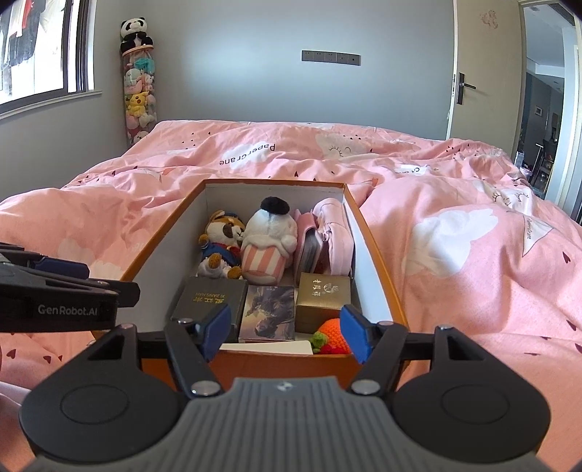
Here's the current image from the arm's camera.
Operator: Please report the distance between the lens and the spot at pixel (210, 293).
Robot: 304 millimeters
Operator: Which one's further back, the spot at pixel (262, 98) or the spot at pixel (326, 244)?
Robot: The spot at pixel (262, 98)
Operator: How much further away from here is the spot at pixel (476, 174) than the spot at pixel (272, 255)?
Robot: 367 millimeters
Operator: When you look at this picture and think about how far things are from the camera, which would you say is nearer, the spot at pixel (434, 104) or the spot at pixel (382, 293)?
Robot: The spot at pixel (382, 293)
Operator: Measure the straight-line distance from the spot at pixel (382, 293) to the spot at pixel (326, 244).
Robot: 137 millimeters
